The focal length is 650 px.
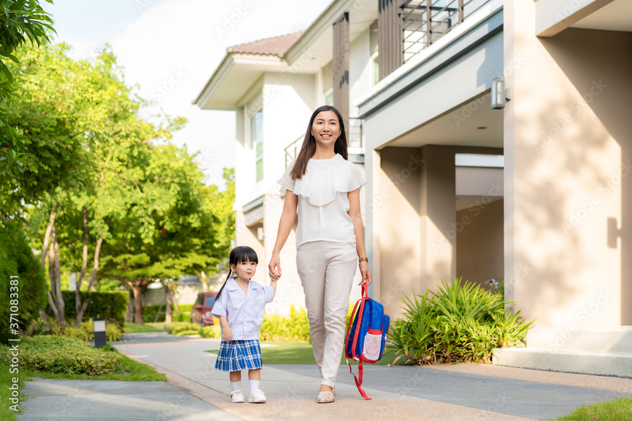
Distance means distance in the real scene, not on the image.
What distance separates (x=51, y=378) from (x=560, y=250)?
18.9ft

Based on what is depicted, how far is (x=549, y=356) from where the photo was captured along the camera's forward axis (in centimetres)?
643

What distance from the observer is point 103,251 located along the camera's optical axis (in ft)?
96.2

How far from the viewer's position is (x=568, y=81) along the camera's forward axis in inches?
314

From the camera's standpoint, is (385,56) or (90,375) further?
(385,56)

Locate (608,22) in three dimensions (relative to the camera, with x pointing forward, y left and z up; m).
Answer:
(7.85, -3.52, 2.26)

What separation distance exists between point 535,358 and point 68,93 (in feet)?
32.3

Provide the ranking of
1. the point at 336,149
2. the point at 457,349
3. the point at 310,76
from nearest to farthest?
the point at 336,149
the point at 457,349
the point at 310,76

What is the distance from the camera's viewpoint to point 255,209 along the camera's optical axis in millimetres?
19656

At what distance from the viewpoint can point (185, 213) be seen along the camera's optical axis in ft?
76.2

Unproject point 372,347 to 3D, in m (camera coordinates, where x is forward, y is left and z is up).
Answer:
(4.58, -0.40, -0.96)

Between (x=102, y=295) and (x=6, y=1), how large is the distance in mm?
17250

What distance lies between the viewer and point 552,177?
25.7 ft

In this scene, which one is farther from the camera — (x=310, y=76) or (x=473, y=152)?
(x=310, y=76)

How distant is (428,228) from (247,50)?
824cm

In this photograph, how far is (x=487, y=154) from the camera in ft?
42.7

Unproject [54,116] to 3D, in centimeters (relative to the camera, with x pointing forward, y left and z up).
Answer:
(909, 364, 131)

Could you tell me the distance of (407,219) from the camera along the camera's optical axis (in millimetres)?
12875

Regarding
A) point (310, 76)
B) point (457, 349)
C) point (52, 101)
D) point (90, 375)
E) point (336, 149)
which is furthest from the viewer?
point (310, 76)

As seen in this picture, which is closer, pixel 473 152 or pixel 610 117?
pixel 610 117

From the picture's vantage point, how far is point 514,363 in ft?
22.9

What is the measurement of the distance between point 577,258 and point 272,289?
15.3 ft

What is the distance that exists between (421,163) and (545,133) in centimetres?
509
